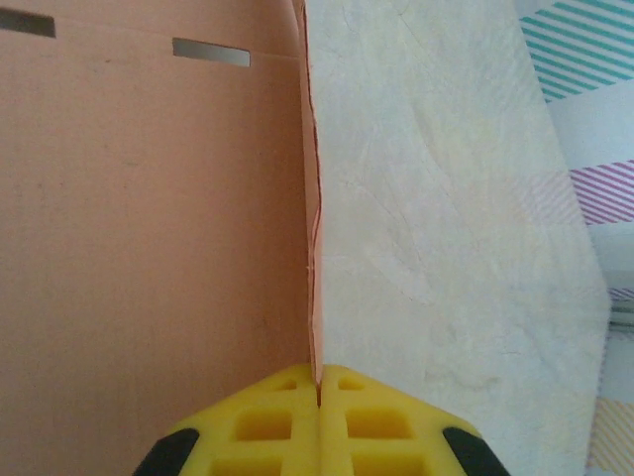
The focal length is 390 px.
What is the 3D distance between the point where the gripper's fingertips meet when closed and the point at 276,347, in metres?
0.046

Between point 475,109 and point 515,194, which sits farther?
point 515,194

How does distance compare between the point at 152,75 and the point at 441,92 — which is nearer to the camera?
the point at 152,75

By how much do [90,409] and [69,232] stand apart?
0.047m

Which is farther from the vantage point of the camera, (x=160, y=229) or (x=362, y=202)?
(x=362, y=202)

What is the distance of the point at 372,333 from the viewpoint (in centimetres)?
18.1

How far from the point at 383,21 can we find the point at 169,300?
170 mm

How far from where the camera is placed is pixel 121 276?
106mm

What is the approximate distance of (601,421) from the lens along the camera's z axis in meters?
0.473

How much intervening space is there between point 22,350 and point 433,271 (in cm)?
18.5

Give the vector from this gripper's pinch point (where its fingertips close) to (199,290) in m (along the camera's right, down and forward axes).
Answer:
(-0.036, -0.019, 0.027)

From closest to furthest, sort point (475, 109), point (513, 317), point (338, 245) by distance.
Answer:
point (338, 245), point (475, 109), point (513, 317)

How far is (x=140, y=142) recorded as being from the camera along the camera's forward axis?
110mm

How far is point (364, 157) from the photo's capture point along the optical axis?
0.591 feet

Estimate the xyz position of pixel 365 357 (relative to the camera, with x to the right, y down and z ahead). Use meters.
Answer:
(0.024, 0.053, 0.176)

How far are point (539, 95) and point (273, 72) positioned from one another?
302mm

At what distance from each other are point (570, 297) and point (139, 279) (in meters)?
0.412

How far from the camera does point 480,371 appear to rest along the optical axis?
251 mm

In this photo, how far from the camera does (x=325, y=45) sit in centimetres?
16.6

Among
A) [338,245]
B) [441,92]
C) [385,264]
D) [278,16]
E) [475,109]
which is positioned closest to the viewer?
[278,16]

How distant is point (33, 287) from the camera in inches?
3.74

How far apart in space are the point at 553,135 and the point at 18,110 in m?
0.408

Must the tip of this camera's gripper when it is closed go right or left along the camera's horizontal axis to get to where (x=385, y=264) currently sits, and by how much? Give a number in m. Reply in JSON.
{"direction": "right", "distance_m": 0.034}

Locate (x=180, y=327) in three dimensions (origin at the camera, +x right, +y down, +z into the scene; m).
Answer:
(-0.039, 0.026, 0.116)

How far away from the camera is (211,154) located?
0.404 feet

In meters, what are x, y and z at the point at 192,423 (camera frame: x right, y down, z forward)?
(-0.020, 0.031, 0.066)

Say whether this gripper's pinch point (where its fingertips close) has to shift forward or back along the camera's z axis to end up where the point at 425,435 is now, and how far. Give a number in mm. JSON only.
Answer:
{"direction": "back", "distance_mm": 32}
